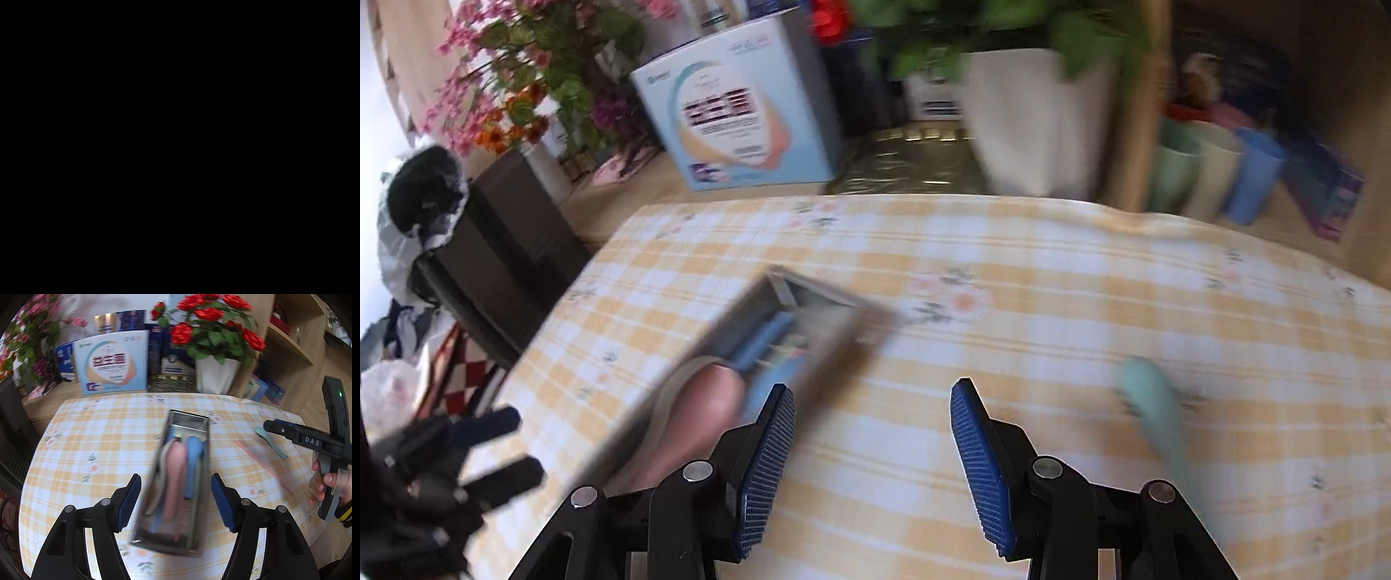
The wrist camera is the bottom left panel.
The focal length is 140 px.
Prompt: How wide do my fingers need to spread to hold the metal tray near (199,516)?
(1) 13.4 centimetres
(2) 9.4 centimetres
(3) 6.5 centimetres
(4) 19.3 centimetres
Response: 2

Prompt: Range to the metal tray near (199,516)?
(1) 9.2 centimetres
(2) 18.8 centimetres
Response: 2

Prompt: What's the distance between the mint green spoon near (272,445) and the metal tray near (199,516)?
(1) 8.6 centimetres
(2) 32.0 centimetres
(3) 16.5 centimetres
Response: 2

